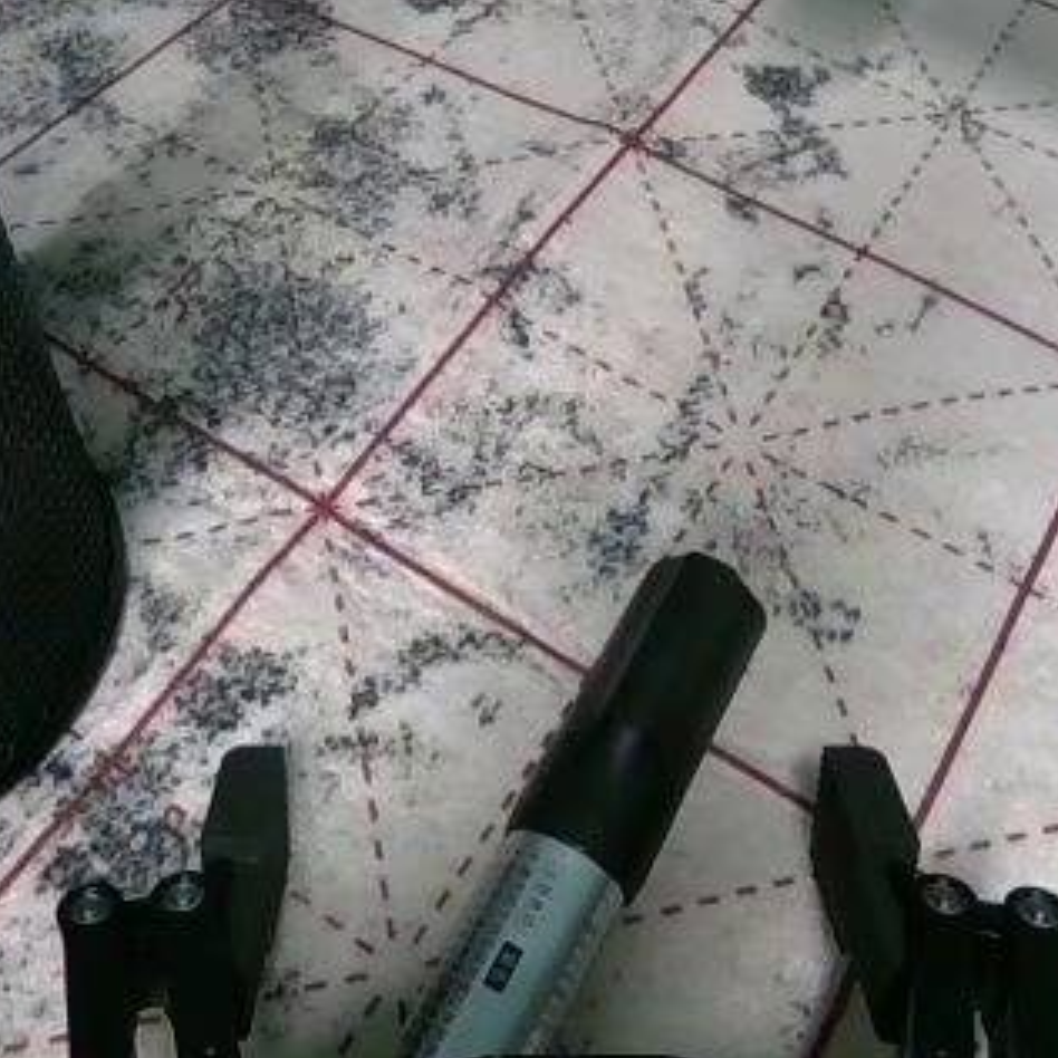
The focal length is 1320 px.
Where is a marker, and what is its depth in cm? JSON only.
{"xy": [590, 821], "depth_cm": 16.7}
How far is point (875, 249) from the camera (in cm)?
24.7
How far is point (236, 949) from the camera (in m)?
0.13
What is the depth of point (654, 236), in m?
0.25
